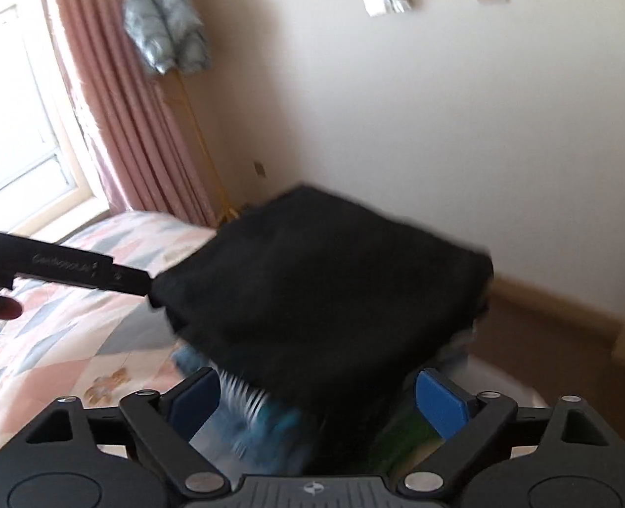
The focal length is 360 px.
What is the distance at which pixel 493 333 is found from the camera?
1.076 meters

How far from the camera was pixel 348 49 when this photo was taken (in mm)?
1195

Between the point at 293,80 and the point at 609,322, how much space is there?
5.040 feet

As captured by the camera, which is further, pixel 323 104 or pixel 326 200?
pixel 323 104

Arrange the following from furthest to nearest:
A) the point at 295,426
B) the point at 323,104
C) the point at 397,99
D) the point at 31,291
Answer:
the point at 323,104 → the point at 397,99 → the point at 31,291 → the point at 295,426

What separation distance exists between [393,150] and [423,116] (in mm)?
209

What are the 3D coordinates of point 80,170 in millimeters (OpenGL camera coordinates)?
(-1709, 648, -2278)

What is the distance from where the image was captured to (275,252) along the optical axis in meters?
0.328

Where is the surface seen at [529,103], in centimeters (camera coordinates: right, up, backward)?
(59.8, 43.2, -83.0)

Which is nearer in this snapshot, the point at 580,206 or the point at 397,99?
the point at 580,206

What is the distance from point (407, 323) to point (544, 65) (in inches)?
36.88

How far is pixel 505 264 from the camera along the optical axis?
1170 mm

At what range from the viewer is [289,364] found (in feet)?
0.667

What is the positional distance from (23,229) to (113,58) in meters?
1.522

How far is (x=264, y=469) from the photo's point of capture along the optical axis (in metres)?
0.253

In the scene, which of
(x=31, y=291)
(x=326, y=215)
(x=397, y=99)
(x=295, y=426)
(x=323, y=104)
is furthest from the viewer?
(x=323, y=104)

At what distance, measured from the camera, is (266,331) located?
240mm

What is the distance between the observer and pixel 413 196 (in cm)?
136.2

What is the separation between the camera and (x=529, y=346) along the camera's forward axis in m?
0.978

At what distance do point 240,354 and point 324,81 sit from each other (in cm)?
138.0

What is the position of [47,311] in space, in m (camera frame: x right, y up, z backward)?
(-0.702, -0.136, -0.776)

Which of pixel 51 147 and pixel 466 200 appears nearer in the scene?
pixel 466 200

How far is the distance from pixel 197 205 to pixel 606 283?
203.4 centimetres
